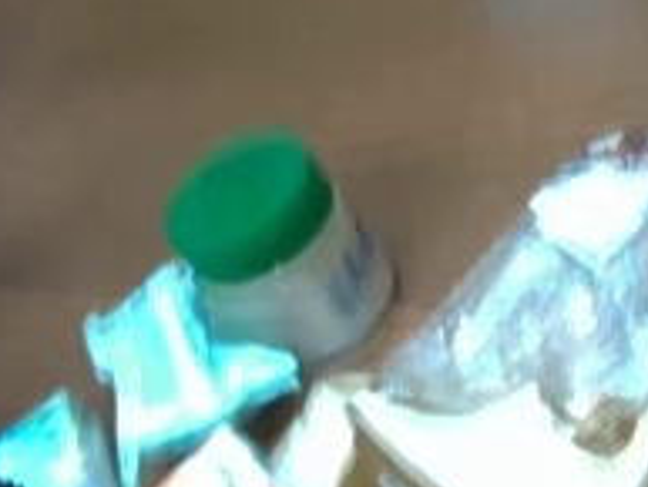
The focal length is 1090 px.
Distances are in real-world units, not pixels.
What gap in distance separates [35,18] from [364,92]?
354 millimetres

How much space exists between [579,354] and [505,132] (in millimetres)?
165

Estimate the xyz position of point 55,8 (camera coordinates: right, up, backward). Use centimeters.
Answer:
(-19.3, 17.6, -85.0)

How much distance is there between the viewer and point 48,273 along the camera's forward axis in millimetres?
628

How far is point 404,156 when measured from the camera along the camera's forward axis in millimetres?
547

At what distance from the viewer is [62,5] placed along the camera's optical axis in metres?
0.844

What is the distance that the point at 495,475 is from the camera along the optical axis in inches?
14.35

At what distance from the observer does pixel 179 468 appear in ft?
1.479

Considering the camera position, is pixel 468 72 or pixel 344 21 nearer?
pixel 468 72

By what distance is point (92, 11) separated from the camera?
81.7 centimetres

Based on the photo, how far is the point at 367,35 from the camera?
0.632 m

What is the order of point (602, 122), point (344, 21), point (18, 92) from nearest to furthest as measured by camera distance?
point (602, 122) < point (344, 21) < point (18, 92)

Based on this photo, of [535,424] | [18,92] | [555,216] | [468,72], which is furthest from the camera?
[18,92]

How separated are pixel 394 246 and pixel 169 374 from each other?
0.112 metres

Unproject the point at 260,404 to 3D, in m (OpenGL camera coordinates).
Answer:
(-0.022, -0.063, -0.457)

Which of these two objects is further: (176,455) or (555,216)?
(176,455)

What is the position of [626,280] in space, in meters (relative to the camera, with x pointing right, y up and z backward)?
(0.110, -0.014, -0.389)

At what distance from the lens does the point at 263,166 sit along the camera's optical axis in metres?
0.450

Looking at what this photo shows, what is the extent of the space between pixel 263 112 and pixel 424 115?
11.1 cm

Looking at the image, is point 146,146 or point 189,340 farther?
point 146,146

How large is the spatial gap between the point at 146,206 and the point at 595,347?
313mm

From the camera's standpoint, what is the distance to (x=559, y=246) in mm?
413

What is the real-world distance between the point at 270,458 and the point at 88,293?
18.0 cm
